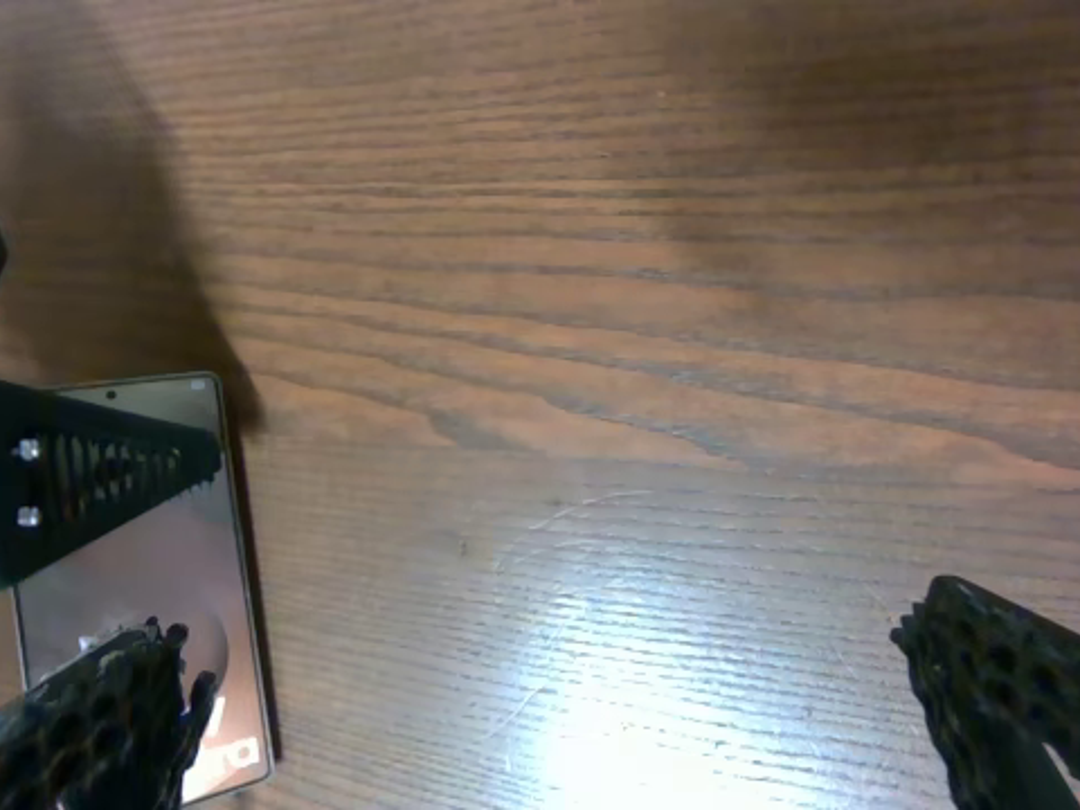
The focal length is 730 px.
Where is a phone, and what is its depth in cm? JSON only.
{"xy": [160, 570], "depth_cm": 29.0}
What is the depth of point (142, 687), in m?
0.088
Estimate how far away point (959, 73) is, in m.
0.205
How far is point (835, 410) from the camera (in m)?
0.218
